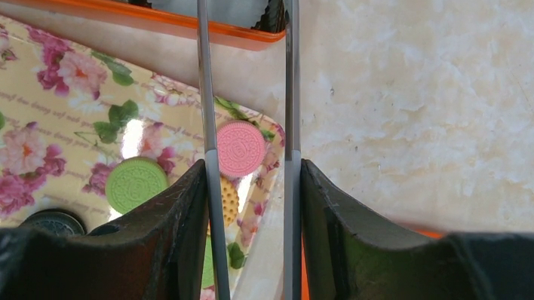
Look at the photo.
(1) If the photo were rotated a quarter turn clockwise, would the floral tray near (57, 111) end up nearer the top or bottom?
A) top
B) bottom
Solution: A)
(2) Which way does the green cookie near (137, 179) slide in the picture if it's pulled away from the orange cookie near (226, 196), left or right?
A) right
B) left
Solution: B)
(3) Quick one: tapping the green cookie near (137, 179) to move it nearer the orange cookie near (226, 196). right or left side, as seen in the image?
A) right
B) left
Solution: B)
